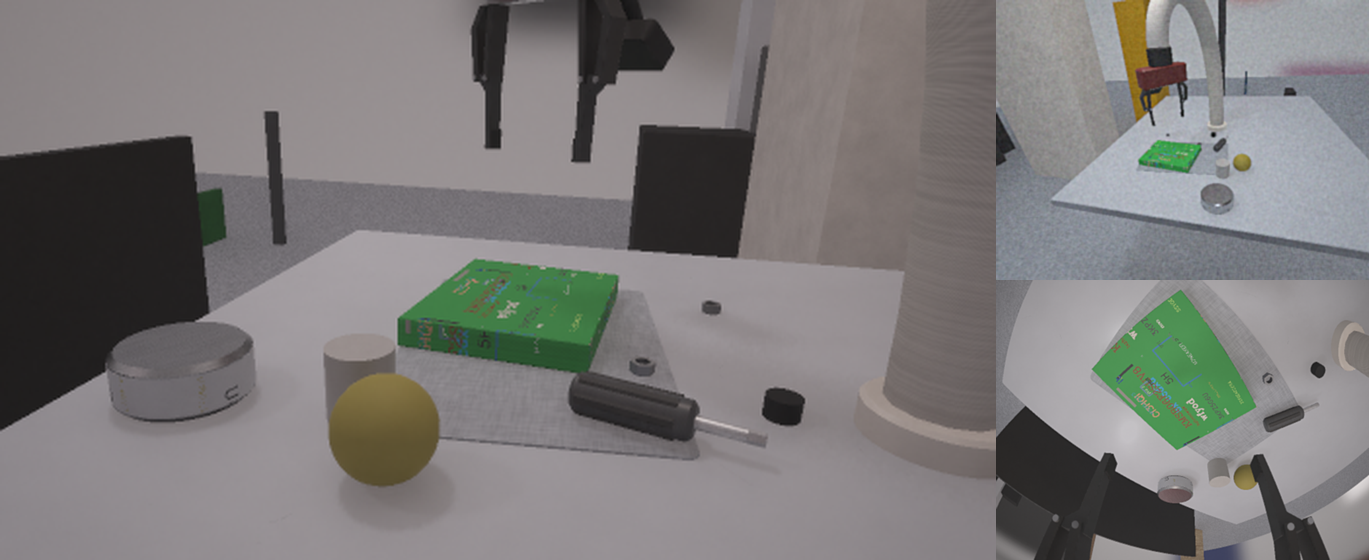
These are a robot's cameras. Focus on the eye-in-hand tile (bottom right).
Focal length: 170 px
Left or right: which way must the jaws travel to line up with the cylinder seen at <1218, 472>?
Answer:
right
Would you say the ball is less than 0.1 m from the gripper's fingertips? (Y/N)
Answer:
N
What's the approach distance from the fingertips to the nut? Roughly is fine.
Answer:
0.14 m
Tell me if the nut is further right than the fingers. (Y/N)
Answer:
Y
